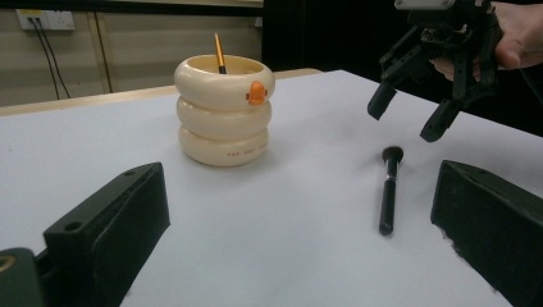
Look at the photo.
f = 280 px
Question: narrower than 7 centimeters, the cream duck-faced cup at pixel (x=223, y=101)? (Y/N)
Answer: N

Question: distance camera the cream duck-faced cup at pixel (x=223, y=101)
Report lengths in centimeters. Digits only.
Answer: 25.5

